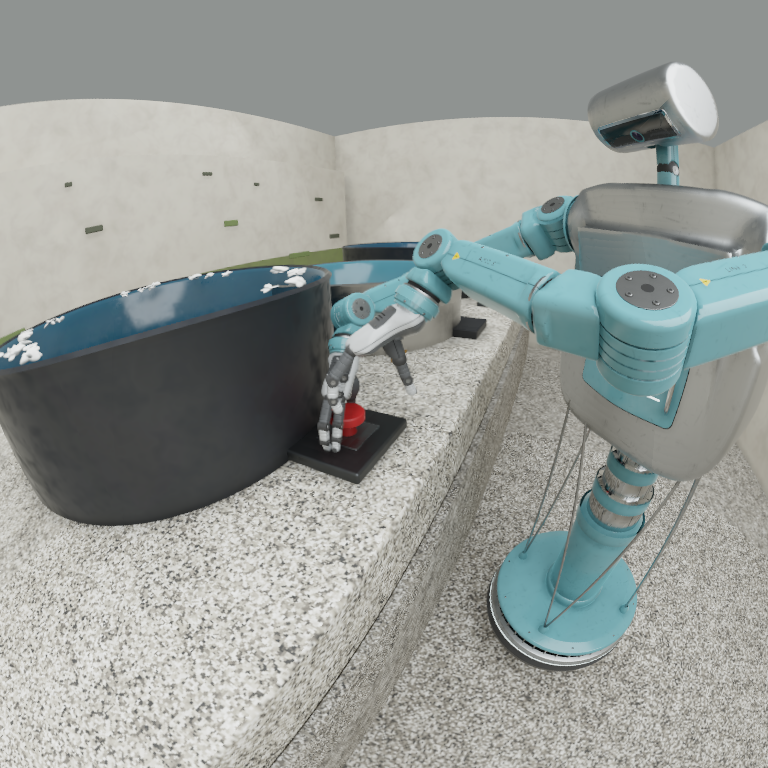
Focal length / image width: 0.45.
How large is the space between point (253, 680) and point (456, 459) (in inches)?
24.86

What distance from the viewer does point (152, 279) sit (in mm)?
1828

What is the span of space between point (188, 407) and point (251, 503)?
0.187 metres

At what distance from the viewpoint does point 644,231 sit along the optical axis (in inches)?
13.98

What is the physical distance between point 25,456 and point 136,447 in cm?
27.1

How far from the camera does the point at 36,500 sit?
17.10 inches

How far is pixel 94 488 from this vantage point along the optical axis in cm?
39.2

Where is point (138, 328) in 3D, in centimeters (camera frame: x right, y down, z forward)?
(-90.1, -20.4, 104.0)

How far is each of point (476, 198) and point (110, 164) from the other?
3.099m

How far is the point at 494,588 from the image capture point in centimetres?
85.0

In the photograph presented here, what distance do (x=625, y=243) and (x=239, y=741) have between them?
0.777 metres

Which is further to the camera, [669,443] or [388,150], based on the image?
[388,150]

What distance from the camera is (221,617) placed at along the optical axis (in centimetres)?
32.0

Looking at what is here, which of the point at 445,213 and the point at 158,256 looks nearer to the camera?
the point at 158,256

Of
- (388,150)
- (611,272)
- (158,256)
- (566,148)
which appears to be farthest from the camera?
(388,150)

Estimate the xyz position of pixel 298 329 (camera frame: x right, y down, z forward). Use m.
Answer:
(-0.148, -0.094, 0.582)

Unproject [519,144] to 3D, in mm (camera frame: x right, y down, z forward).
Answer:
(1288, -2277, 2572)

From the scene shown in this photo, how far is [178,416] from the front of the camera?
429 millimetres

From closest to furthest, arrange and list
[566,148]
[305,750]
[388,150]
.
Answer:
[305,750] → [566,148] → [388,150]

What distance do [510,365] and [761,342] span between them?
4.216 feet

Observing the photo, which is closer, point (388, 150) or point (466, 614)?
point (466, 614)

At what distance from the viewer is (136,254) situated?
1675 mm

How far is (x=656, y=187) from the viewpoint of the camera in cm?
31.8
